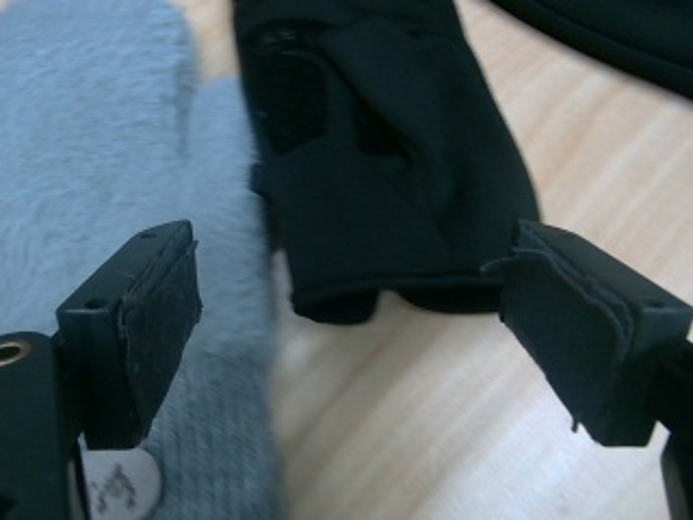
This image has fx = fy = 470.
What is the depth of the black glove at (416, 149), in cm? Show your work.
Physical size ≈ 9.0 cm
Opposite edges: (258, 168), (512, 139)
Size in the image = sqrt((512 - 258)^2 + (168 - 139)^2) = 256 px
Depth = focal length * physical size / size in the image = 470 * 9.0 / 256 = 16.5 cm
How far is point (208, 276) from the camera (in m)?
0.15
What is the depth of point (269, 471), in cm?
13.1
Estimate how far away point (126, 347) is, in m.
0.07
